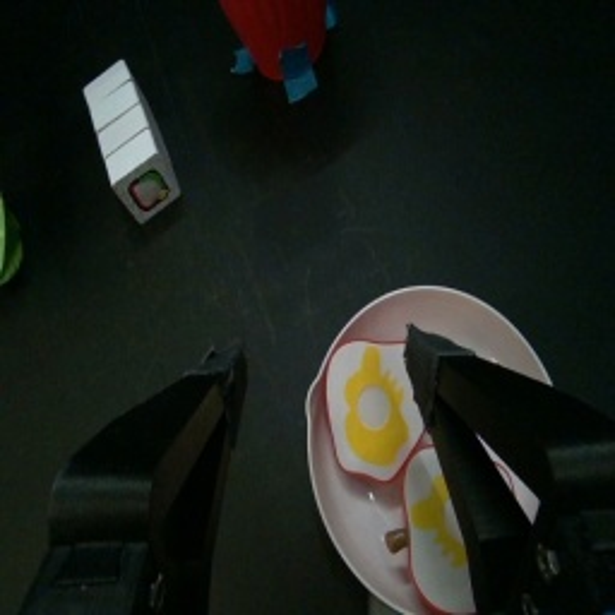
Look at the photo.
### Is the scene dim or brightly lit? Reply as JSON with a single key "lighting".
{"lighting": "dim"}

### is the camera less than 46 cm away from the spot at pixel (361, 90)
Write 1 for yes and 0 for no.
1

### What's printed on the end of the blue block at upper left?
That block is white or light grey, not blue, and its end has a dark-outlined patch with pink and green in it.

### How much more remote from the camera is the spot at pixel (114, 361) than the pan at (517, 337)?
8 cm

### Does the spot at pixel (589, 121) fall at a range of less than 47 cm from the camera? Write 1 for yes and 0 for no.
1

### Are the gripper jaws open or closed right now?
The jaws are open, with a wide gap between them.

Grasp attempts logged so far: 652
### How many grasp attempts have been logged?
652 grasp attempts

